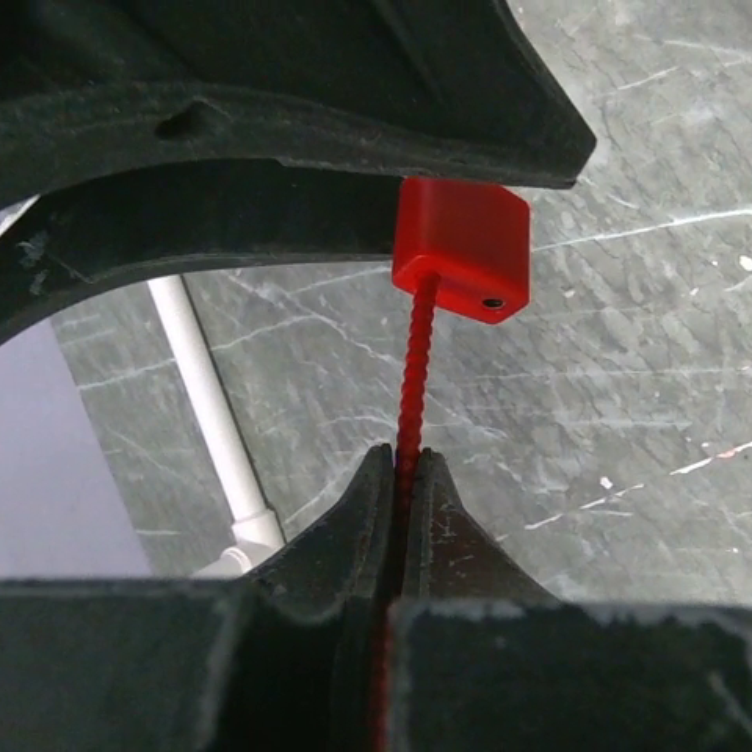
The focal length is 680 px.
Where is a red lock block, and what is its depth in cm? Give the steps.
Pixel: (464, 220)
Endpoints: (396, 245), (528, 257)
Size in the image = sqrt((528 - 396)**2 + (257 - 245)**2) = 133 px
Physical size ~ 3.3 cm
Depth = focal length * physical size / size in the image = 680 * 3.3 / 133 = 16.9 cm
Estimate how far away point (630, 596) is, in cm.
39.7
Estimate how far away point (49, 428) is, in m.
0.621
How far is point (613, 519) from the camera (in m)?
0.395
